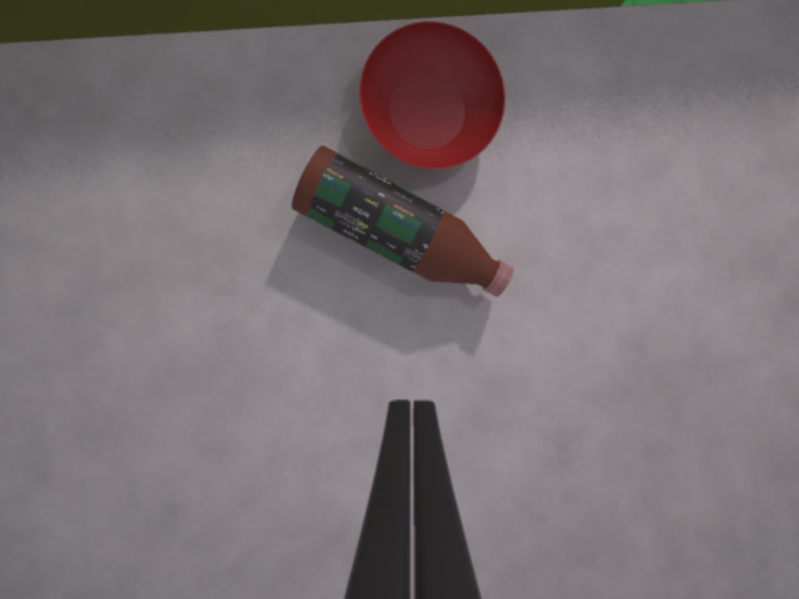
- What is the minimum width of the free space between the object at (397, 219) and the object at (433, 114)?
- 0.8 inches.
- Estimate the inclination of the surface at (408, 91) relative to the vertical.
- 90°.
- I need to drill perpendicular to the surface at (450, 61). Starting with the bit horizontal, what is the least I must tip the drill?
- 50°.
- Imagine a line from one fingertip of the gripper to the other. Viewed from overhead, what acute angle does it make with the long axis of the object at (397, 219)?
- 27°.
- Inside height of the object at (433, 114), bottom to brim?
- 1.2 inches.
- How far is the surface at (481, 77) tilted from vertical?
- 43°.
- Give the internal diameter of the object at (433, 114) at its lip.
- 4.8 inches.
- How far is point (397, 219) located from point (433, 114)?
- 4.9 inches.
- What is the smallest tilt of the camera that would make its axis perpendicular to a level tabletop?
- 6°.
